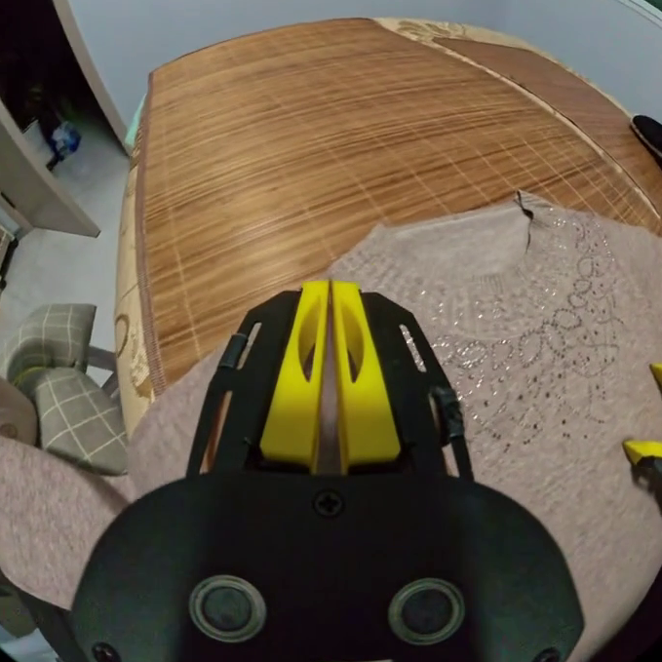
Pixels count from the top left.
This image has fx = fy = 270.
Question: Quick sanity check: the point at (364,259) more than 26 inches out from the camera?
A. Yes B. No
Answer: B. No

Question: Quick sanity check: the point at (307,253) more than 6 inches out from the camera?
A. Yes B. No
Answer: A. Yes

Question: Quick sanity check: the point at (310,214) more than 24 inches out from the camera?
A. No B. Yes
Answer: A. No

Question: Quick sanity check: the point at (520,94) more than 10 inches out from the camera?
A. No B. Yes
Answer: B. Yes

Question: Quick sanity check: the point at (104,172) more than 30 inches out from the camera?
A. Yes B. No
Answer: A. Yes

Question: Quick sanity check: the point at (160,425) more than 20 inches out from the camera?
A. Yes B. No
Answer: B. No

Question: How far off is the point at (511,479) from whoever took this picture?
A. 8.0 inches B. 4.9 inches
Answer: A. 8.0 inches

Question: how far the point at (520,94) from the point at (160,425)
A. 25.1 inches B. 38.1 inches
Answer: B. 38.1 inches

